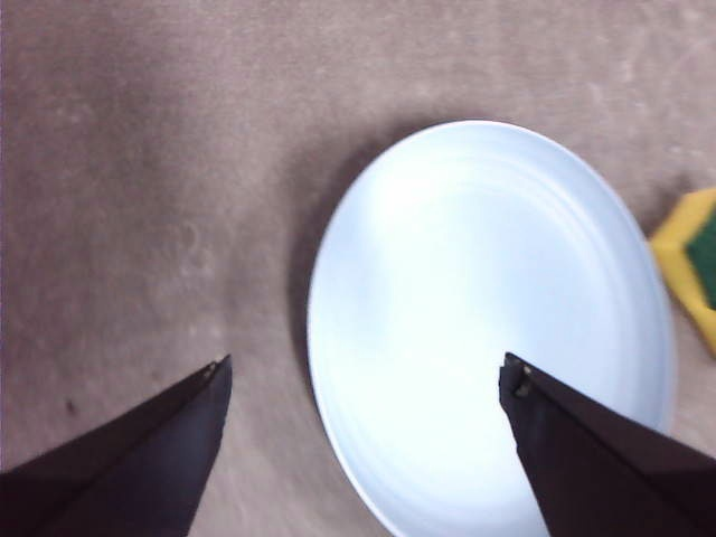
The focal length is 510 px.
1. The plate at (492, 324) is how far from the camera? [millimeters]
259 mm.
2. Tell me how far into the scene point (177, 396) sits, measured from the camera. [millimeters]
106 mm.
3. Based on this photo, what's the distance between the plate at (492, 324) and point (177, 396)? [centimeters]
18.5 cm.
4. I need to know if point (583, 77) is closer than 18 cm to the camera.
No.
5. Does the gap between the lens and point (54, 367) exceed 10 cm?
Yes.
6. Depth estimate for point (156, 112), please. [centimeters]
21.3 cm.
